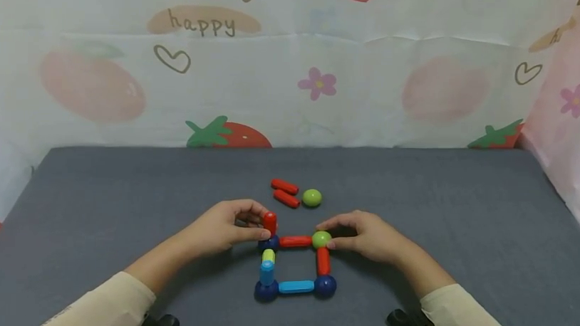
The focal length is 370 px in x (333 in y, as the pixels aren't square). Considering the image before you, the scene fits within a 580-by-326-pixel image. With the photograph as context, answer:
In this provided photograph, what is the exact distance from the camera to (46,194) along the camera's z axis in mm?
692

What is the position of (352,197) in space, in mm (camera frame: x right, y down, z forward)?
(121, 75, 690)

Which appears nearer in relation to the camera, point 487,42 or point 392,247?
point 392,247

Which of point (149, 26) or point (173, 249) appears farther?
point (149, 26)

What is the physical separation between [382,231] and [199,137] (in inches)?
16.92

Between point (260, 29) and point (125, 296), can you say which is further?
point (260, 29)

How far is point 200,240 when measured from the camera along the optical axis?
0.507 meters

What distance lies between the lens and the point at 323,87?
677 millimetres

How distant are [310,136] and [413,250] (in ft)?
1.209

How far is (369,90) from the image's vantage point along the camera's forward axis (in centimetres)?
67.9

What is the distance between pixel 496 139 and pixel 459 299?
1.587ft

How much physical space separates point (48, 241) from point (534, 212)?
841mm

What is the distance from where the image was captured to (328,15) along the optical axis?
57.0 cm

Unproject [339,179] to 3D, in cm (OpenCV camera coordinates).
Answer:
(10.0, 3.7, 73.1)

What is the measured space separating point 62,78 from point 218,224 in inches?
14.92

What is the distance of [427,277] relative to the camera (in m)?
0.469

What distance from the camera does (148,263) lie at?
471 mm

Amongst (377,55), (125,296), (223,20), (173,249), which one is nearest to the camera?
(125,296)

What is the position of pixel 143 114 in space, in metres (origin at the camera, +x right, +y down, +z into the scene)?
(-0.265, -0.098, 0.728)

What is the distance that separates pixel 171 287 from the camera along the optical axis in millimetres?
552

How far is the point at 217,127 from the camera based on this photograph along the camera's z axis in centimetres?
74.5

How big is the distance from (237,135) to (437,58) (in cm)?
40.9

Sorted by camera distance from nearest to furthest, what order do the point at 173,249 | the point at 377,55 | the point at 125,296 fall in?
the point at 125,296
the point at 173,249
the point at 377,55
